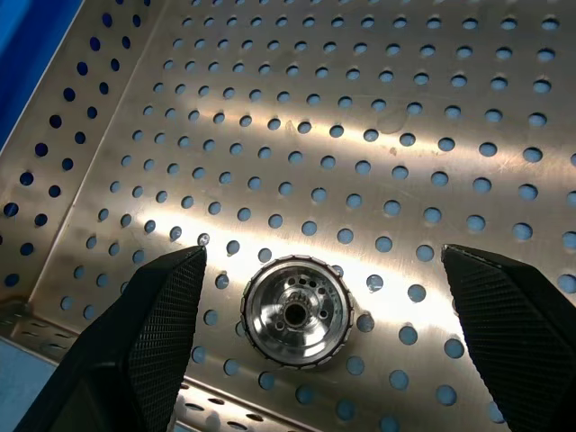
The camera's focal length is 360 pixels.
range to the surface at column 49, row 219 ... 22.9 centimetres
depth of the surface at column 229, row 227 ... 22.0 centimetres
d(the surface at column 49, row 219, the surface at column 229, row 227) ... 12.0 centimetres
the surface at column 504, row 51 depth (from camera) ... 21.3 centimetres
